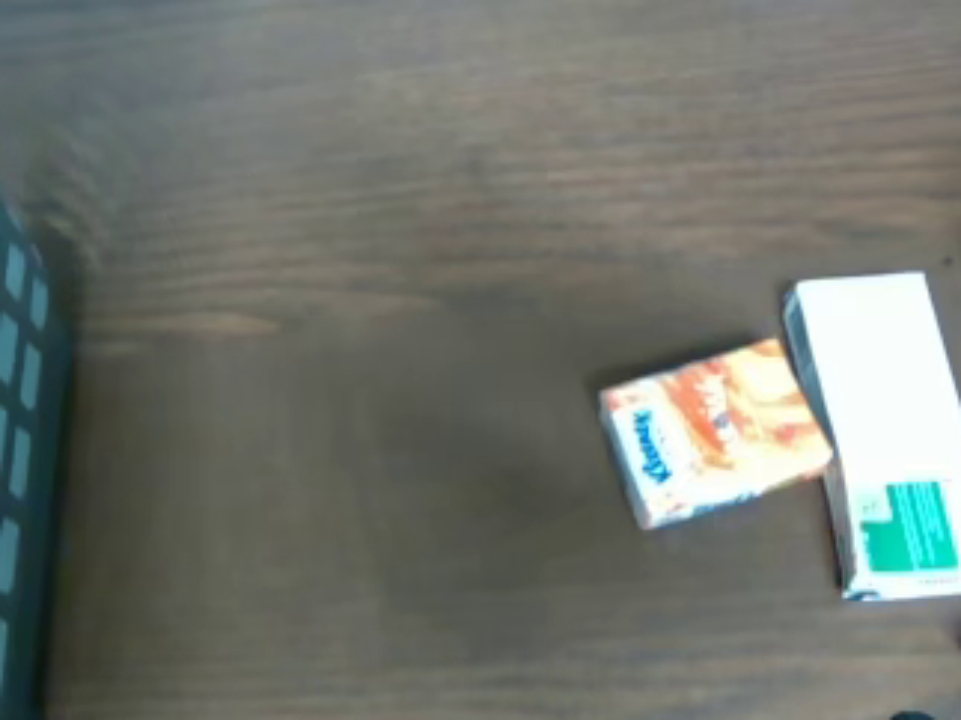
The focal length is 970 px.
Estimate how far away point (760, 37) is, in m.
0.47
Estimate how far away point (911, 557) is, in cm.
34.0
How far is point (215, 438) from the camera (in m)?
0.42
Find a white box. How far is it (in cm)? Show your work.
Location: (917, 551)
Endpoints: (854, 279), (928, 595)
Size in the image = sqrt((928 - 854)**2 + (595 - 279)**2) = 325 px
Real size ~ 12.4 cm
Distance = focal length * real size / size in the image = 970 * 12.4 / 325 = 37.0 cm
